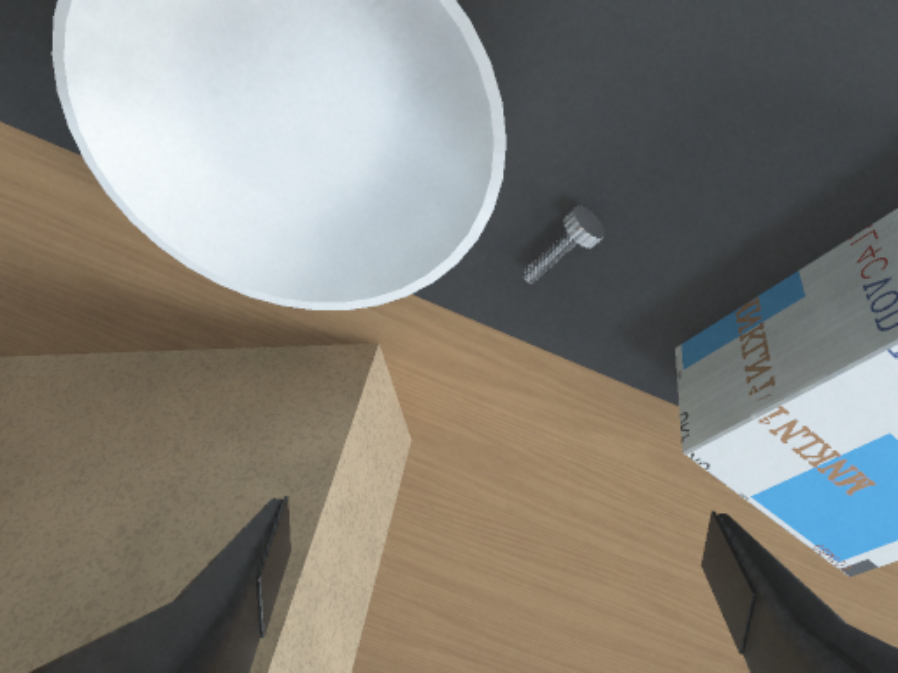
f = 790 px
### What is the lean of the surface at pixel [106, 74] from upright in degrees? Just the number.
45

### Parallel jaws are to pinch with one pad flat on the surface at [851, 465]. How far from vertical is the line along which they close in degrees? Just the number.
0

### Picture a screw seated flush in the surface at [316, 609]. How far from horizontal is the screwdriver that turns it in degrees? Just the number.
0

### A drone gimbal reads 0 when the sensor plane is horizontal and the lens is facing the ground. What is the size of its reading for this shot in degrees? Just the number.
43

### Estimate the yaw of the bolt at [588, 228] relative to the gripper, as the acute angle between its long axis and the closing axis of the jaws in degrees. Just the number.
56

